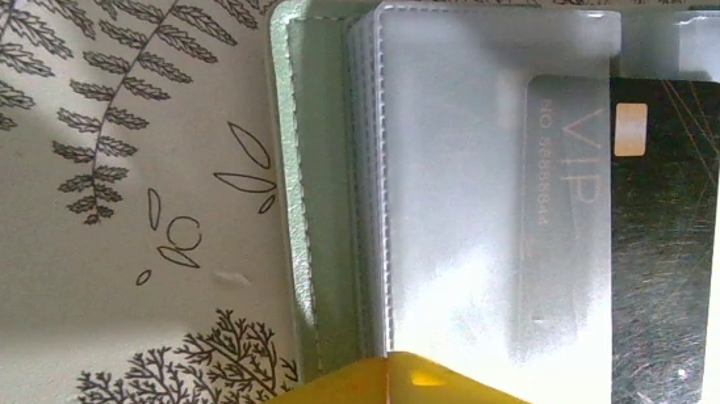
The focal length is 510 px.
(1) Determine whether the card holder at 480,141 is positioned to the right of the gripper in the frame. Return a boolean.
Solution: True
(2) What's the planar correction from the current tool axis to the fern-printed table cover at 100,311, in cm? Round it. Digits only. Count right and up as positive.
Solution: [-5, +2]
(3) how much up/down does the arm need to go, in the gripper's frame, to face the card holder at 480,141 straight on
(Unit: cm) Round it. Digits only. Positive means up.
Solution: +4
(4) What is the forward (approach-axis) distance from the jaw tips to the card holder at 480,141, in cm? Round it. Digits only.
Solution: 2
